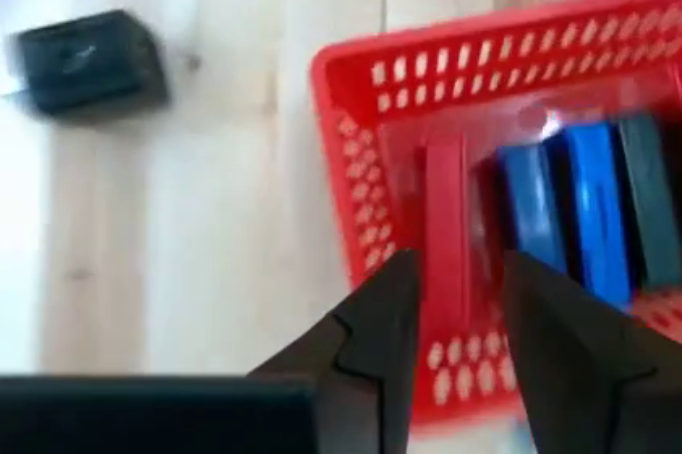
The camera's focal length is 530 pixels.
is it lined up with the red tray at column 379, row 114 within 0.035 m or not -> yes
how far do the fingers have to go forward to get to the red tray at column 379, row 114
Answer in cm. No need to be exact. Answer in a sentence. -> The axial distance from the jaws to the red tray at column 379, row 114 is 10 cm.
